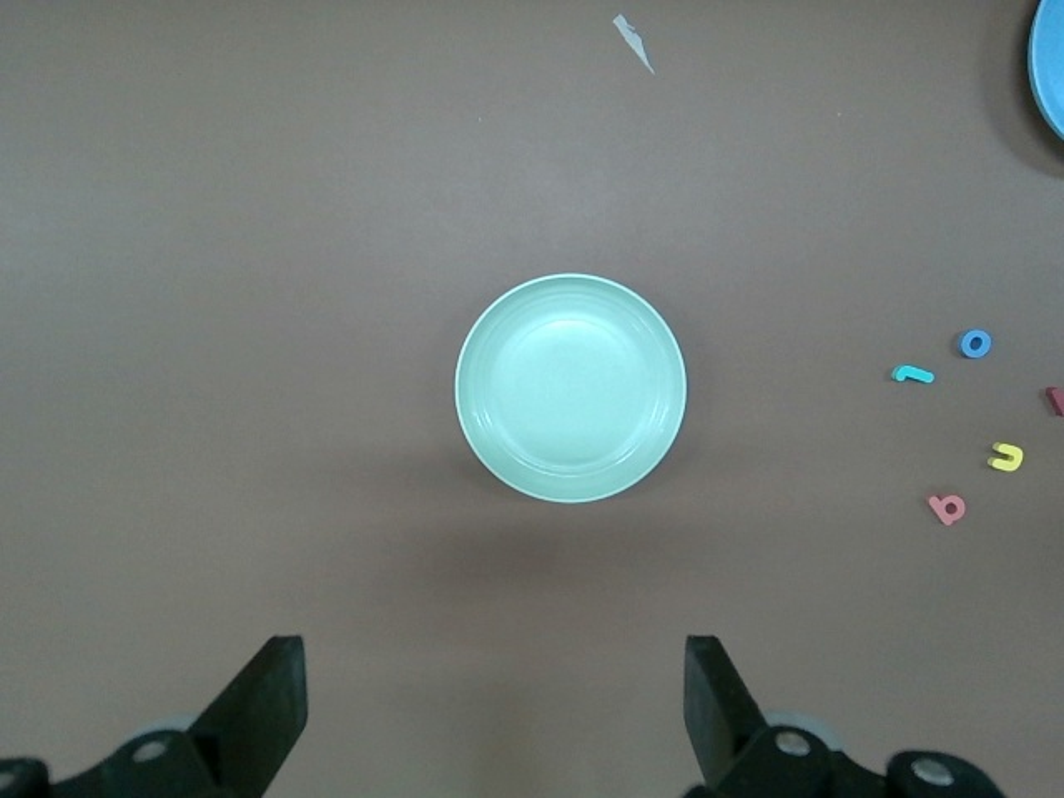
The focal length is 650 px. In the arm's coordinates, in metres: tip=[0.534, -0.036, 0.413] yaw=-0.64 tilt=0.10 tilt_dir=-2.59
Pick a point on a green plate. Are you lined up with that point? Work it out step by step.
Green plate: pixel (572, 386)
Where the gripper would land: (542, 393)
Gap right in the picture ≈ 0.026 m
Gap up in the picture ≈ 0.005 m
Picture right, in the arm's axes = (cos(yaw), sin(yaw)) = (cos(-0.64), sin(-0.64)) = (0.802, -0.597)
Picture up, in the arm's axes = (-sin(yaw), cos(yaw)) = (0.597, 0.802)
Move = gap right × picture right + gap up × picture up = 0.026 × (0.802, -0.597) + 0.005 × (0.597, 0.802) = (0.024, -0.012) m
New position = tip + move = (0.534, -0.036) + (0.024, -0.012) = (0.558, -0.048) m
Distance to move = √(0.024² + (-0.012)²) = 0.027 m
Lined up (within 0.02 m)? 0.027 ≥ 0.02, so no
